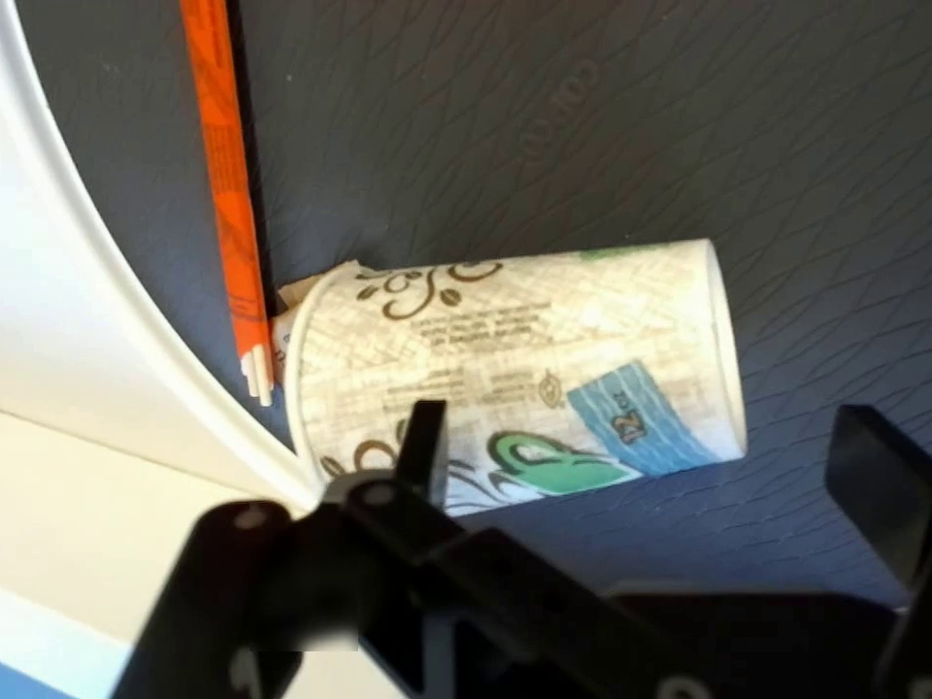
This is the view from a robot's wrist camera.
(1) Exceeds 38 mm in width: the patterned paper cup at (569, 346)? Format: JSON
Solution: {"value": true}
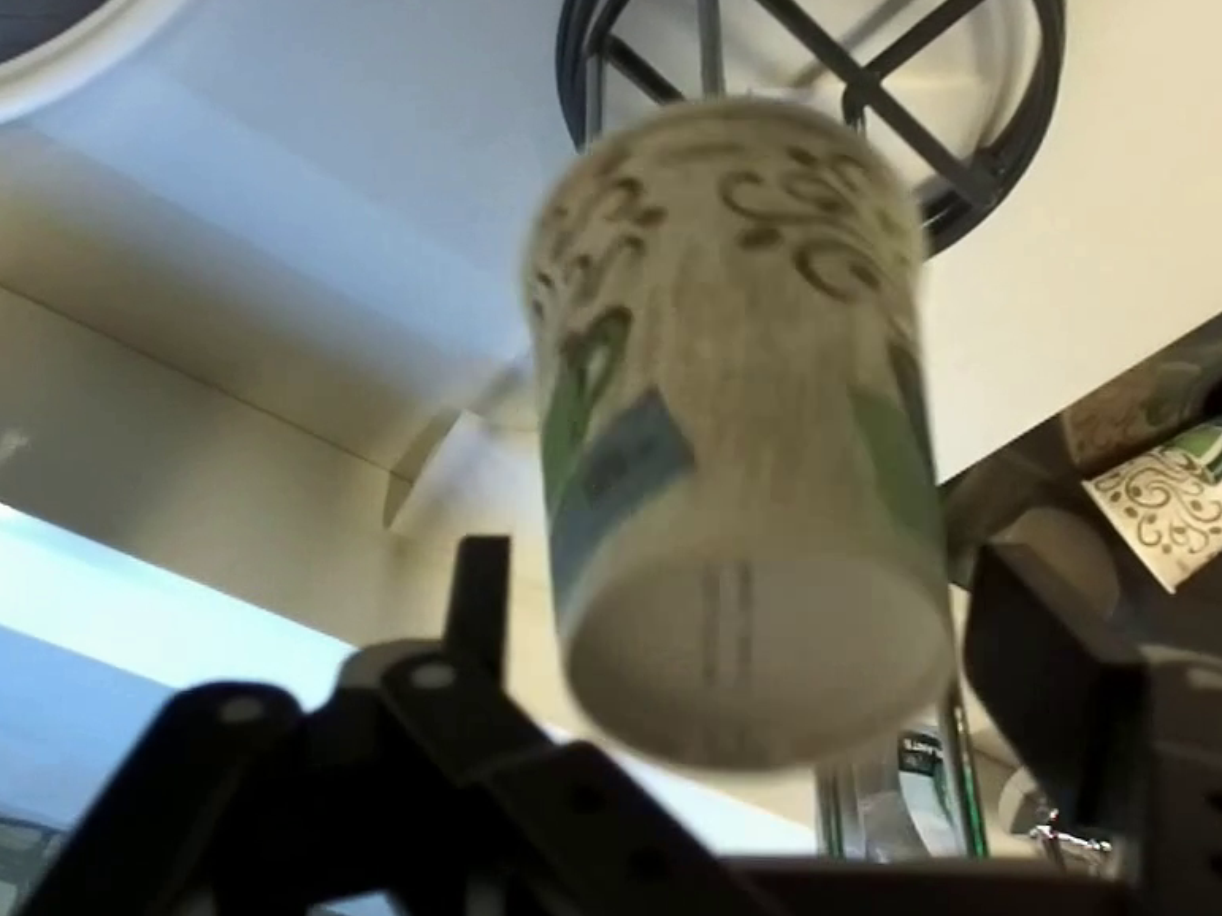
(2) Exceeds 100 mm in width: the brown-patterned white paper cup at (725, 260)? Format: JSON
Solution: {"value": false}
